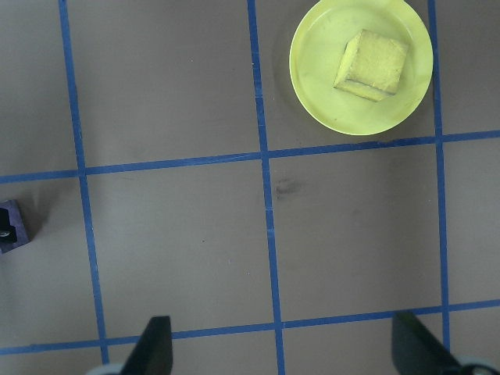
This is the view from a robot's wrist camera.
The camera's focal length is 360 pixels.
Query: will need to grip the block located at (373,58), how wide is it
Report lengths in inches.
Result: 2.9 in
